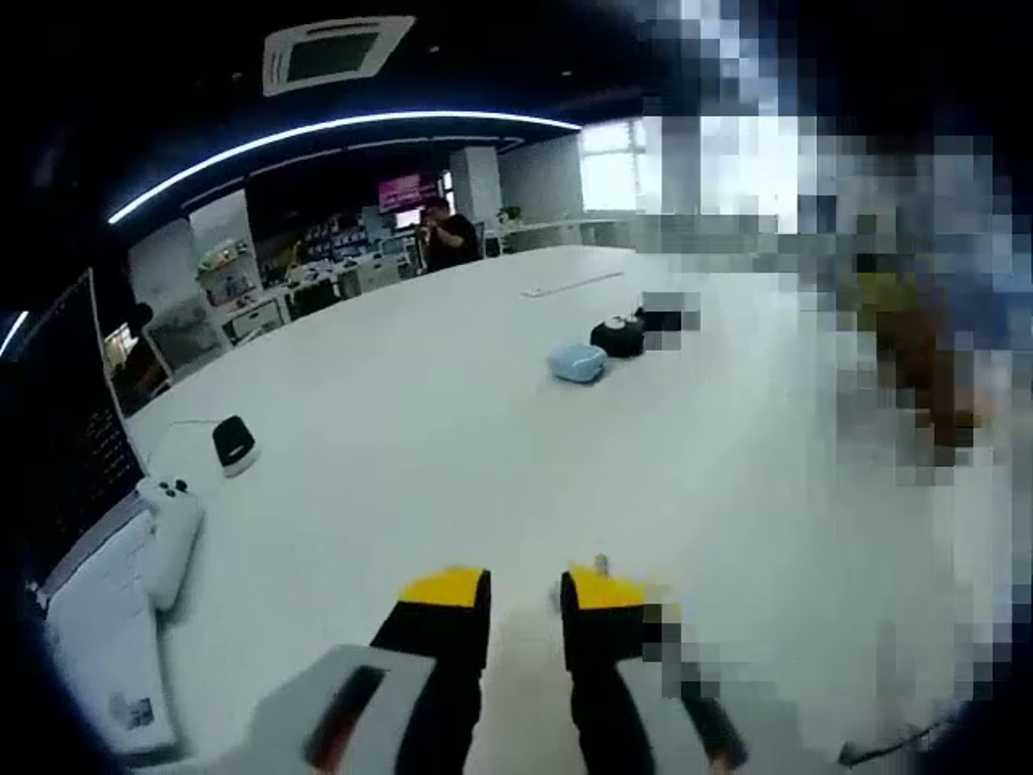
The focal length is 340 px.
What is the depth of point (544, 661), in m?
0.113
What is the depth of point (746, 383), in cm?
27.5
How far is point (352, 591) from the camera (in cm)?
14.4
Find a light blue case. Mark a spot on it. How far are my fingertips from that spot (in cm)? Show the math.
Where the fingertips would meet: at (517, 540), depth ≈ 12.4 cm
Light blue case: at (572, 362), depth ≈ 29.8 cm
Forward = object depth − fingertip depth = 29.8 − 12.4 = 17.4 cm
Right of the fingertips ≈ 4.5 cm
Down from the fingertips ≈ -9.2 cm
Straight-line distance = √(forward² + right² + down²) = √(17.4² + 4.5² + (-9.2)²) = 20.2 cm
